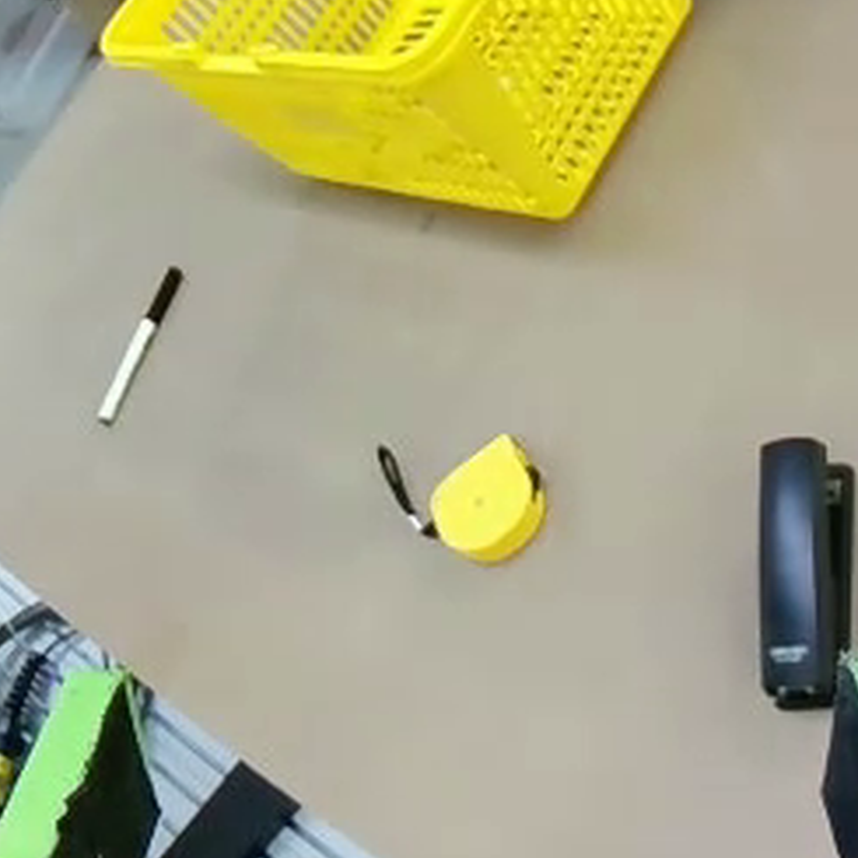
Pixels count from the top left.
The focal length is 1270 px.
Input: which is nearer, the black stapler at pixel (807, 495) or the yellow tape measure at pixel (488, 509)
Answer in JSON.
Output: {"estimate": "black stapler"}
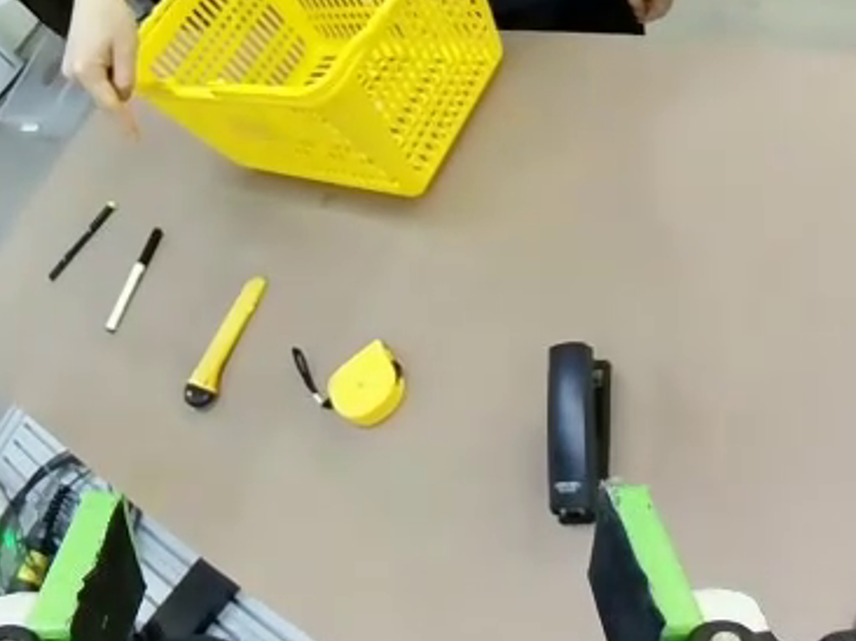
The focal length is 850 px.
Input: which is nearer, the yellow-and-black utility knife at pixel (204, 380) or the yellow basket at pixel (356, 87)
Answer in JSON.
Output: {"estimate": "yellow basket"}
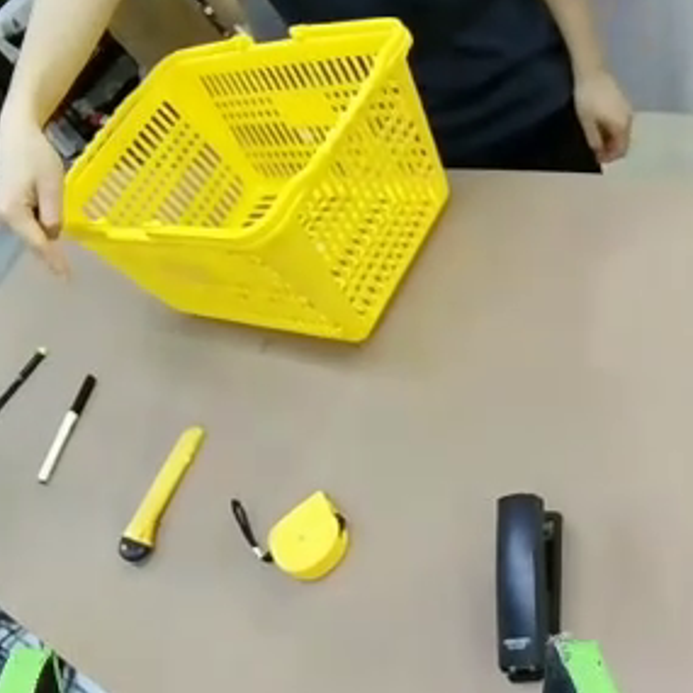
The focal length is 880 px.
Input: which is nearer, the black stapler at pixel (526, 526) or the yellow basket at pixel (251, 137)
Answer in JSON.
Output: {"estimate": "black stapler"}
